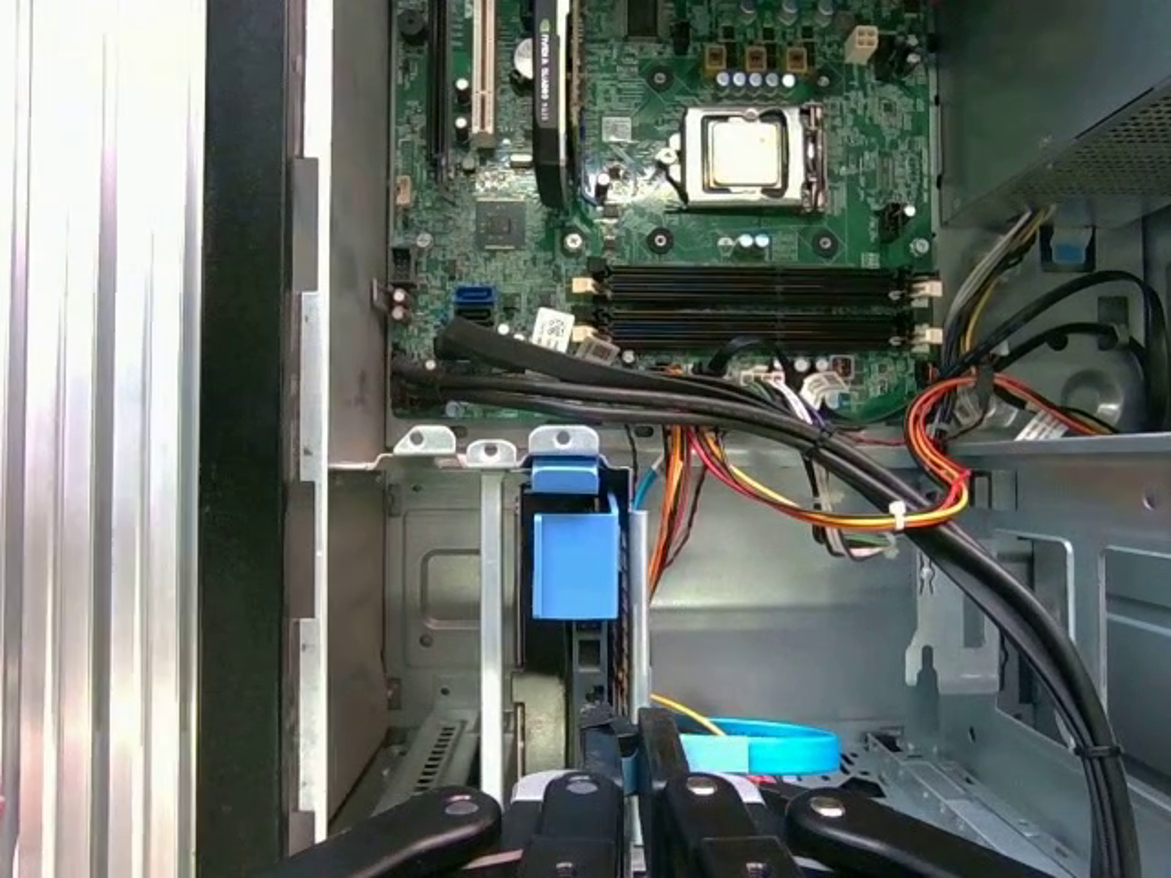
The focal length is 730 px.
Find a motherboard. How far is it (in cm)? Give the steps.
Position in the image: (641, 183)
Opposite edges: (392, 209), (932, 209)
Size in the image = 932 - 392 = 540 px
Real size ≈ 24.6 cm
Depth = focal length * real size / size in the image = 730 * 24.6 / 540 = 33.3 cm
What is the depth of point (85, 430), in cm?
33.0
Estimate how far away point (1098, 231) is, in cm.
34.1
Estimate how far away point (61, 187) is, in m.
0.33
